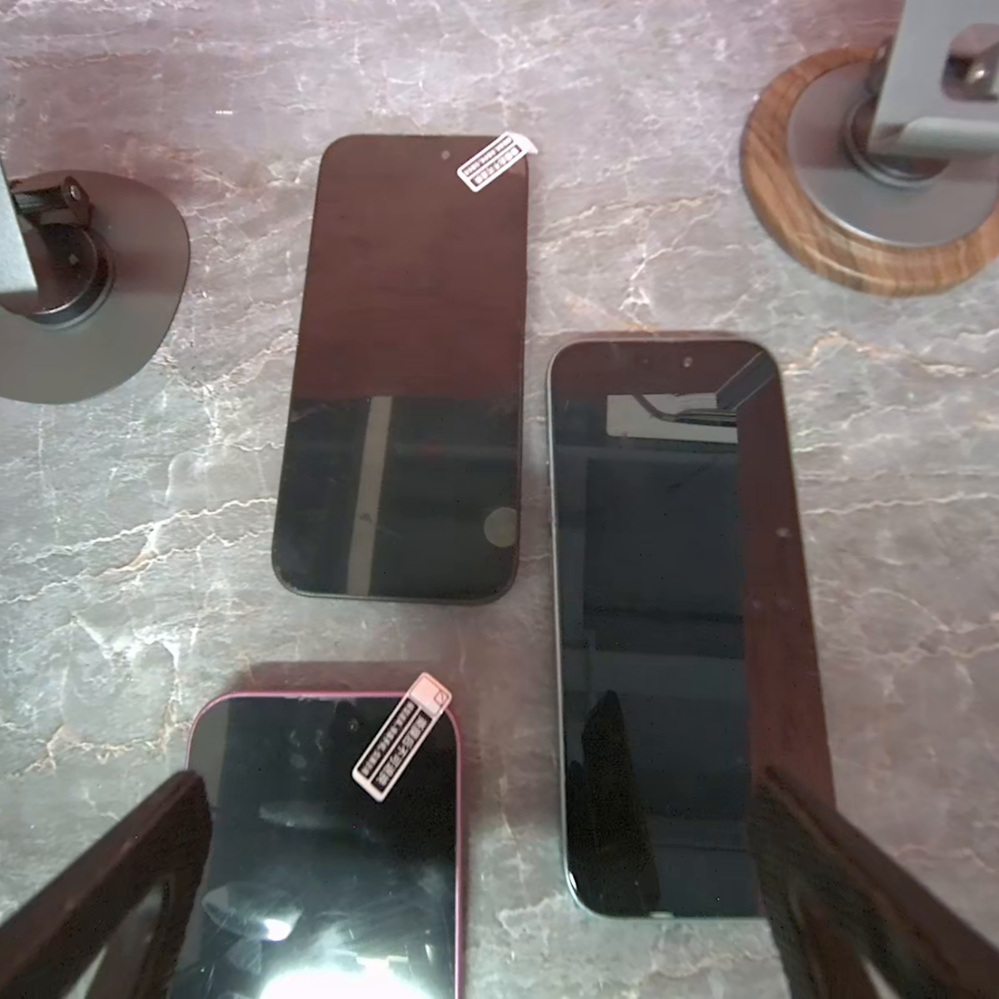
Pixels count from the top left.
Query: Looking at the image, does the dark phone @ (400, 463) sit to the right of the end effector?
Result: No.
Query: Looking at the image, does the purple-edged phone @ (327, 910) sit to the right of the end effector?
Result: No.
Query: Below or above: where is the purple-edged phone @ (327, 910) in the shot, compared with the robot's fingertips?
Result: Below.
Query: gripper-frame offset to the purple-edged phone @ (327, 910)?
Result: Left: 0.034 m; down: 0.060 m; forward: 0.017 m.
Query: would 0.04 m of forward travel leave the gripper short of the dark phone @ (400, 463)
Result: Yes.
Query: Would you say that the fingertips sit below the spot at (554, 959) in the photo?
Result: No.
